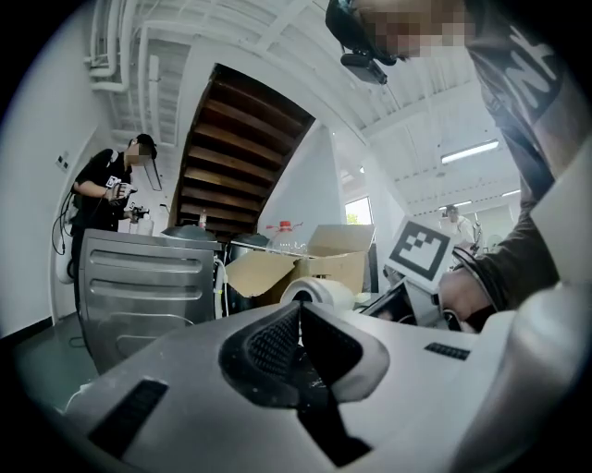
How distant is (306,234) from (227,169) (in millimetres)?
1378

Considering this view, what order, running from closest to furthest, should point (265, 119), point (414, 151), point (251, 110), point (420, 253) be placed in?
point (420, 253), point (251, 110), point (265, 119), point (414, 151)

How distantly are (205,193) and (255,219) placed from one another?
3.141 ft

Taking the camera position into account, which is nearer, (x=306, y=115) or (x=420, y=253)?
(x=420, y=253)

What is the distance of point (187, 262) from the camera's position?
41.1 centimetres

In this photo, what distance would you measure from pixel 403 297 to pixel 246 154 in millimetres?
2081

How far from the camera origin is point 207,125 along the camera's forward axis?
1192mm

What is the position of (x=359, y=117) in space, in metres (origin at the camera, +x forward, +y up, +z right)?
(1.554, 1.704, 0.876)

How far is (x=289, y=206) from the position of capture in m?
1.906

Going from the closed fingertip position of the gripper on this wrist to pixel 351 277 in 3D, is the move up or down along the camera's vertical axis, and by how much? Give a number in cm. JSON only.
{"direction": "down", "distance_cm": 19.7}

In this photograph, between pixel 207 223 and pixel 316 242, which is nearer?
pixel 316 242

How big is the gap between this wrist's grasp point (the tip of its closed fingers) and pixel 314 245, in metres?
1.183

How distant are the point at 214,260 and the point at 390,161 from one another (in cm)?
337.9

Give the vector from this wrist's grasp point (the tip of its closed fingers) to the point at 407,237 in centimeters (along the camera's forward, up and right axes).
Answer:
(2.8, 5.1, 11.8)

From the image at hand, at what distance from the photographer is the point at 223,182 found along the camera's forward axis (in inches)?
68.26

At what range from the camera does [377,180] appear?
72.30 inches

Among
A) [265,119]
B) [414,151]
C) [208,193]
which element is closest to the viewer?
[265,119]

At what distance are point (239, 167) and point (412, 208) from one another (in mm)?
6013

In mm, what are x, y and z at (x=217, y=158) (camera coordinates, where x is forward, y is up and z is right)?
(1486, 981, -1014)

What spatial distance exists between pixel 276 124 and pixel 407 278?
6.696ft

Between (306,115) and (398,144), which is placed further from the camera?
(398,144)

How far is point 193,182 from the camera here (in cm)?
159.8

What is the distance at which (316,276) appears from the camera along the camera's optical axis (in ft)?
1.970

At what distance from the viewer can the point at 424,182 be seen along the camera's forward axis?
2.837m

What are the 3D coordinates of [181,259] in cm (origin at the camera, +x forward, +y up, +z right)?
(40.1, -8.1, -40.6)

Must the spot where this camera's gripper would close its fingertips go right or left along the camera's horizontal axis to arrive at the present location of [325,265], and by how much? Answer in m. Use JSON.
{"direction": "right", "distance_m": 0.117}

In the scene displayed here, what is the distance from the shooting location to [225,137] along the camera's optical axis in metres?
1.339
